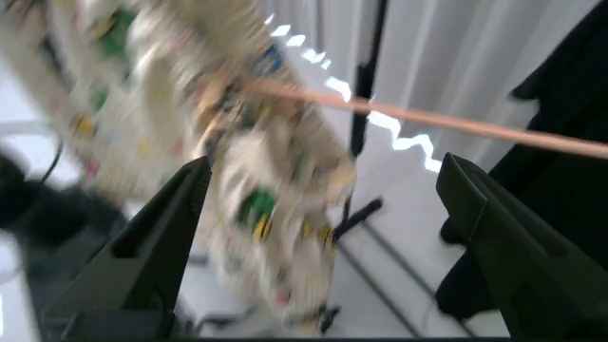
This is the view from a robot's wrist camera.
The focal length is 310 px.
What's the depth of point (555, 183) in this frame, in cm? 43.2 centimeters
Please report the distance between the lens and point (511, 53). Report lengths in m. 0.992 meters
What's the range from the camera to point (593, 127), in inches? 15.1 inches
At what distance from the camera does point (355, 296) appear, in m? 1.135 meters
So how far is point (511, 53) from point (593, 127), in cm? 76.1 centimeters
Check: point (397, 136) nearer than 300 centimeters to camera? yes
